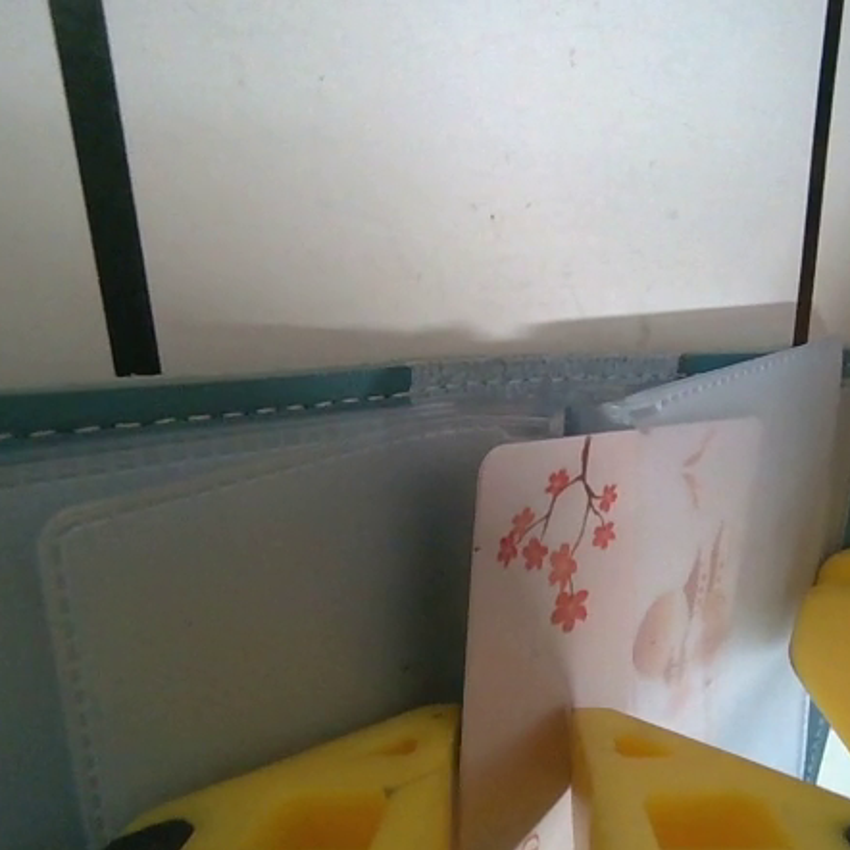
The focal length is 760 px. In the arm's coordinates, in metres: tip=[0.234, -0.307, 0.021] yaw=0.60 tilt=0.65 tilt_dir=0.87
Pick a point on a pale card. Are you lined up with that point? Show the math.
Pale card: pixel (606, 579)
Going straight down, the gripper lands at: (517, 743)
Error right in the picture ≈ 0.011 m
Error up in the picture ≈ 0.020 m
Picture right, in the arm's axes = (cos(yaw), sin(yaw)) = (cos(0.60), sin(0.60)) = (0.825, 0.565)
Picture up, in the arm's axes = (-sin(yaw), cos(yaw)) = (-0.565, 0.825)
Move = error right × picture right + error up × picture up = 0.011 × (0.825, 0.565) + 0.020 × (-0.565, 0.825) = (-0.002, 0.023) m
Target = tip + move = (0.234, -0.307) + (-0.002, 0.023) = (0.232, -0.284) m
Distance to move = √((-0.002)² + 0.023²) = 0.023 m
Lined up (within 0.02 m)? 0.023 ≥ 0.02, so no
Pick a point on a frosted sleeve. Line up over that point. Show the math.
Frosted sleeve: pixel (770, 483)
Going straight down, the gripper lands at: (517, 743)
Error right in the picture ≈ 0.050 m
Error up in the picture ≈ 0.022 m
Picture right, in the arm's axes = (cos(yaw), sin(yaw)) = (cos(0.60), sin(0.60)) = (0.825, 0.565)
Picture up, in the arm's axes = (-sin(yaw), cos(yaw)) = (-0.565, 0.825)
Move = error right × picture right + error up × picture up = 0.050 × (0.825, 0.565) + 0.022 × (-0.565, 0.825) = (0.029, 0.046) m
Target = tip + move = (0.234, -0.307) + (0.029, 0.046) = (0.263, -0.261) m
Distance to move = √(0.029² + 0.046²) = 0.054 m
Lined up to begin with (within 0.02 m)? 0.054 ≥ 0.02, so no
